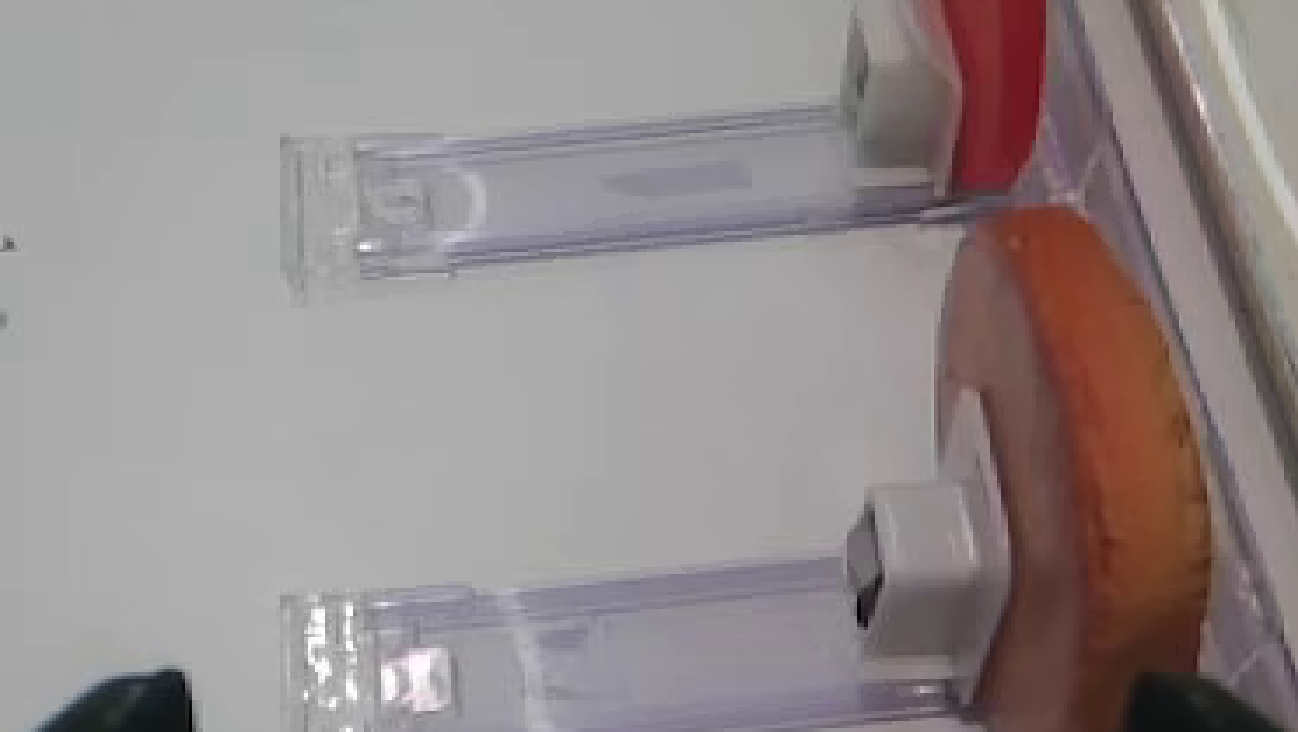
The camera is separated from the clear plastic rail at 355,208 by 0.39 m.
